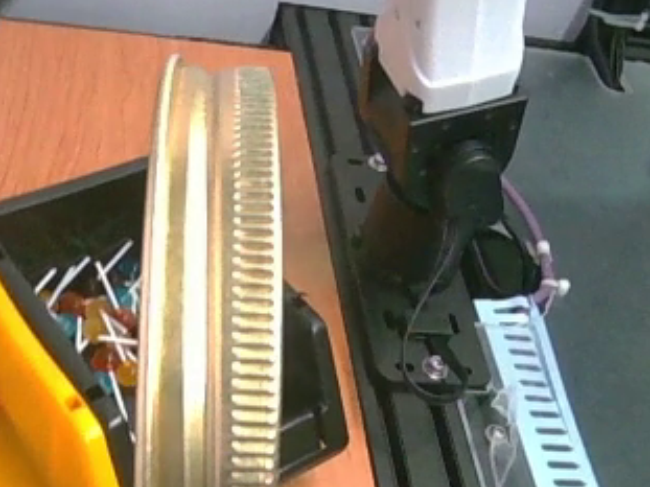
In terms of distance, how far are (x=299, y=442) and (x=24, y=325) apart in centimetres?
14.0

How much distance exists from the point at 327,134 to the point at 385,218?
0.509 feet

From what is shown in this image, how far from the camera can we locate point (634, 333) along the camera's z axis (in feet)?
1.843

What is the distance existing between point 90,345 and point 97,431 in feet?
0.386

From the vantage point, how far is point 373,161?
605 mm

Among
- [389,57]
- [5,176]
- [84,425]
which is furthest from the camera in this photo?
[5,176]

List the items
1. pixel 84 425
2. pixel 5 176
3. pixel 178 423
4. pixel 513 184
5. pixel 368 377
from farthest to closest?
pixel 513 184 → pixel 5 176 → pixel 368 377 → pixel 84 425 → pixel 178 423

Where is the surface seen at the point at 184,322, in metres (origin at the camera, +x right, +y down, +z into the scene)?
(-0.012, 0.007, 0.068)

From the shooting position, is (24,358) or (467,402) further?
(467,402)

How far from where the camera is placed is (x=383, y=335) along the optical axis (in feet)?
1.605

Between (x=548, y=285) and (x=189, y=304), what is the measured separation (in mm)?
519

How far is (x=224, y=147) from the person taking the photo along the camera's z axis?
0.078 metres

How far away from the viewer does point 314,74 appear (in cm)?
69.0

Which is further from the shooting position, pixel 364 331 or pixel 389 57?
pixel 364 331

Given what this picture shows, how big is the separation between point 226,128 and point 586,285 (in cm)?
53.7

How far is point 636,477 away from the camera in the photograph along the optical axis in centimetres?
47.5

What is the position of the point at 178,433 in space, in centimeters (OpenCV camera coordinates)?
(-1.2, 1.6, 6.5)

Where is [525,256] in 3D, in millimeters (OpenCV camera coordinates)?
(134, 10, 583)

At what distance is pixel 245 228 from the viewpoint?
7.2 centimetres

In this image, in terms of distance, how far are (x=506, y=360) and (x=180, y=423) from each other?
466mm

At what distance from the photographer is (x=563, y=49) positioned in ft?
2.683

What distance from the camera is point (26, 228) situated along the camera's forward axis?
40.2cm

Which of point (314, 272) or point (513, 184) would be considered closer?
point (314, 272)
